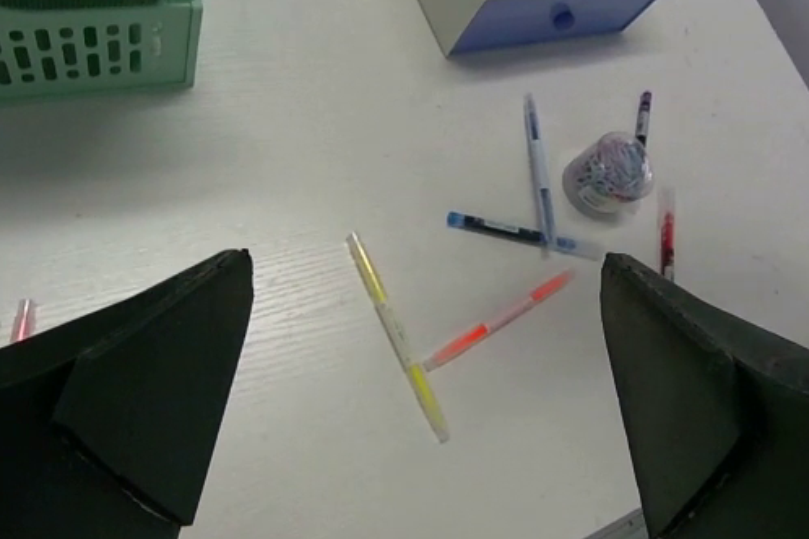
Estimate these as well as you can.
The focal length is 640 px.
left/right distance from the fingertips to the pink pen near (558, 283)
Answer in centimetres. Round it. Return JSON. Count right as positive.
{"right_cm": 9}
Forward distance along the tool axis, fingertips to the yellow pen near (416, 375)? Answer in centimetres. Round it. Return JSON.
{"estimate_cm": 10}
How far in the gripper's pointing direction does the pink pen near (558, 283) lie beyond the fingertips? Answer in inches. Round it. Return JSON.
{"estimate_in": 7}
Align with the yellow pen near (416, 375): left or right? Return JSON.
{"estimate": "left"}
